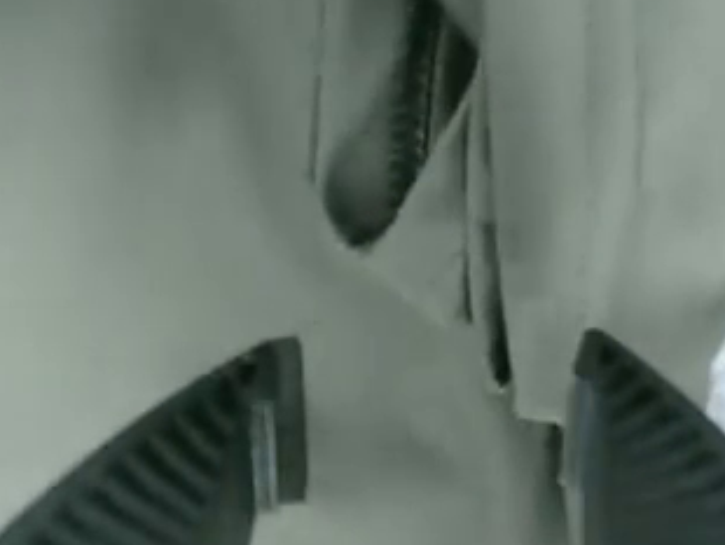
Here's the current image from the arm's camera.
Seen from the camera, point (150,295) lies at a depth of 17.4 centimetres.
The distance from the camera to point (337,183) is 15.4 centimetres.
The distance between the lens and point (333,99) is 14.8 centimetres.
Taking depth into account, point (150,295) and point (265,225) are 2.6 centimetres apart.
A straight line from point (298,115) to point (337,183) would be 1.2 centimetres long.
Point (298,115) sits 15.5 centimetres from the camera.
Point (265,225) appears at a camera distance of 16.1 centimetres.
